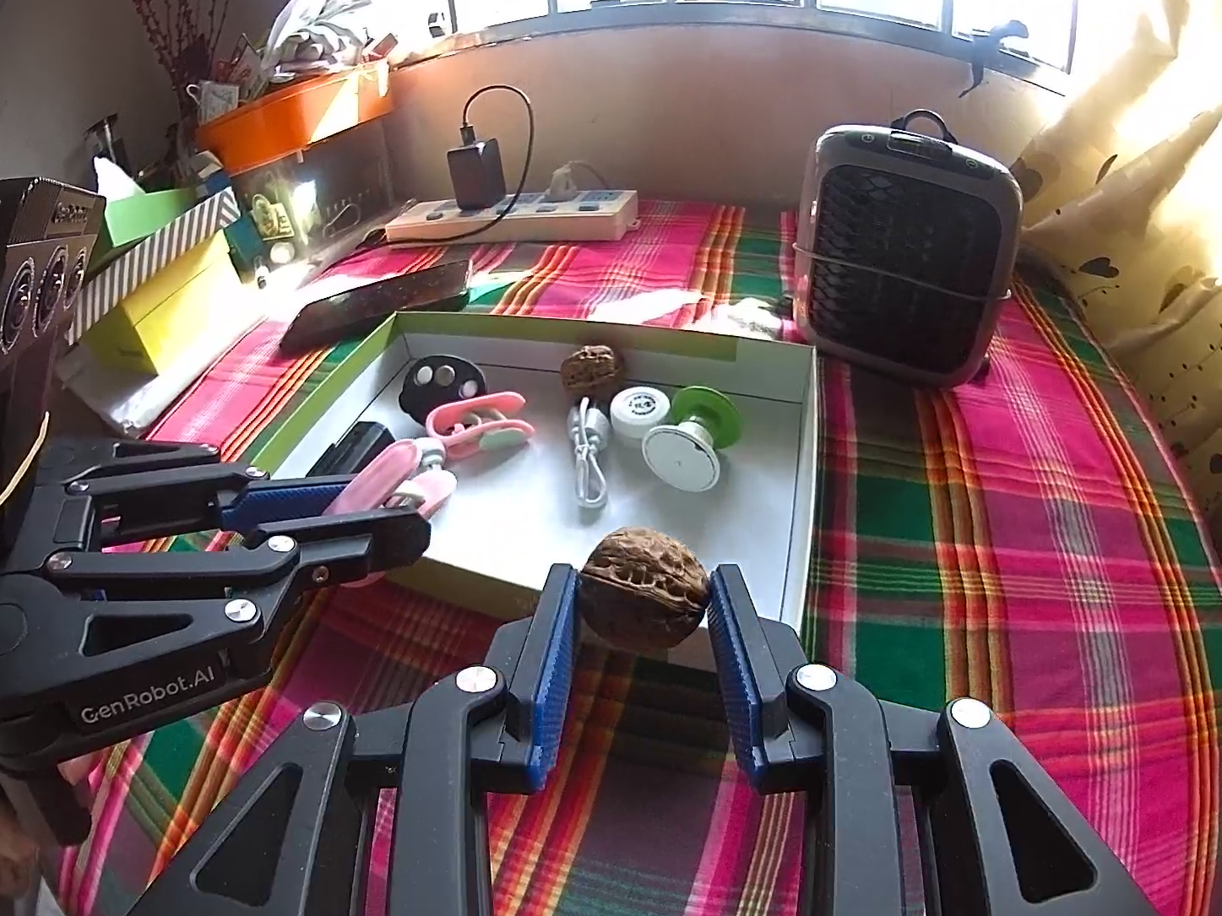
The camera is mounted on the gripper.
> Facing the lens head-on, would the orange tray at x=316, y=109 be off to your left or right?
right
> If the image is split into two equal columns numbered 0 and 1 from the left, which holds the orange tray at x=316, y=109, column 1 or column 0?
column 0
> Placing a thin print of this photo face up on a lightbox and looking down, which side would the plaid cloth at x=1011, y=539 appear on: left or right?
right
